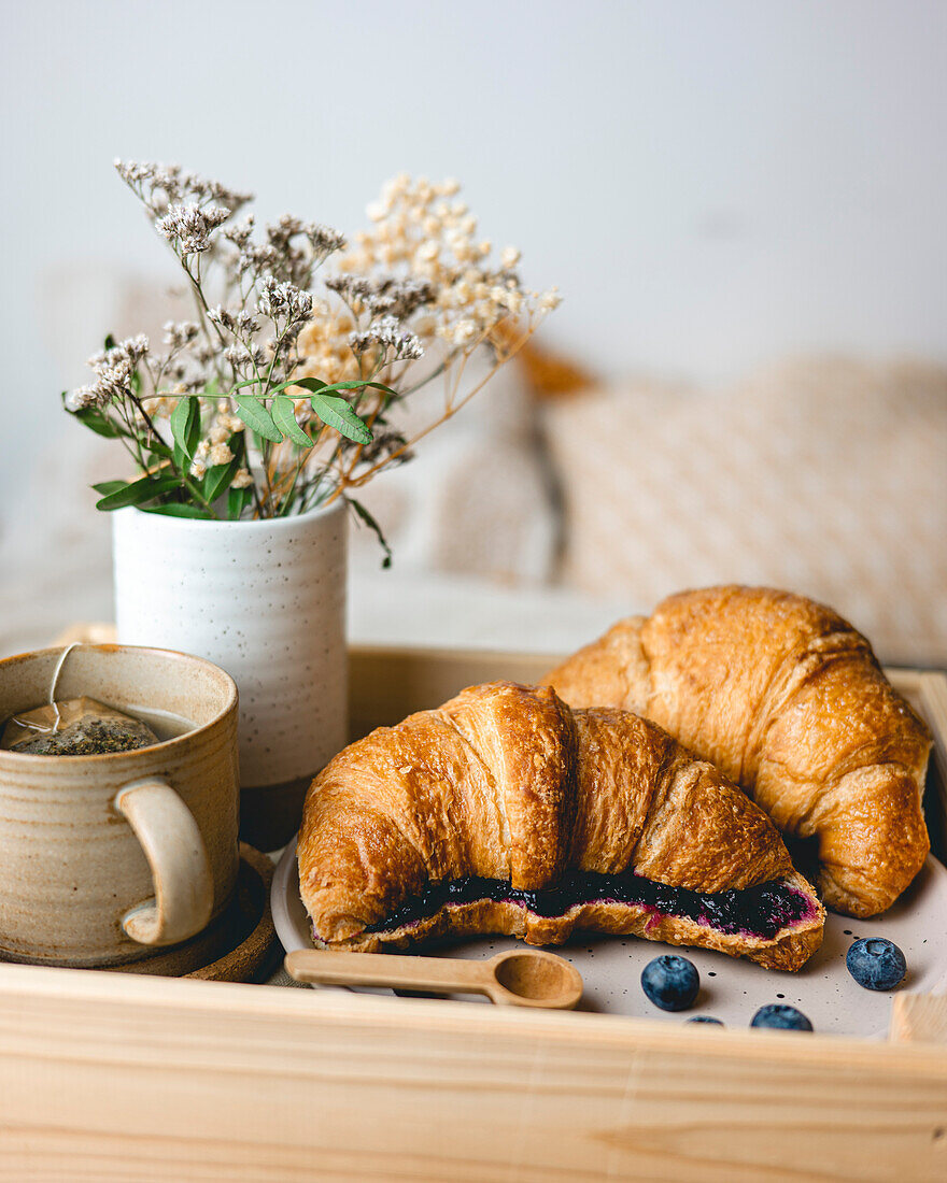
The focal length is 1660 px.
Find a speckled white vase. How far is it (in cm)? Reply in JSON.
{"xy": [250, 637], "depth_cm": 53.4}
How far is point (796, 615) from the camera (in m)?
0.553
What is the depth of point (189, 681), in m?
0.500
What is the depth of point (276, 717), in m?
0.546
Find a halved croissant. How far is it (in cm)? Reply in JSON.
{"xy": [542, 836], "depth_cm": 48.4}
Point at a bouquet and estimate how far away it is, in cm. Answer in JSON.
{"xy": [297, 350], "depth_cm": 52.5}
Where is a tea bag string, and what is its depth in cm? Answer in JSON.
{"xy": [57, 679], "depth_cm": 50.3}
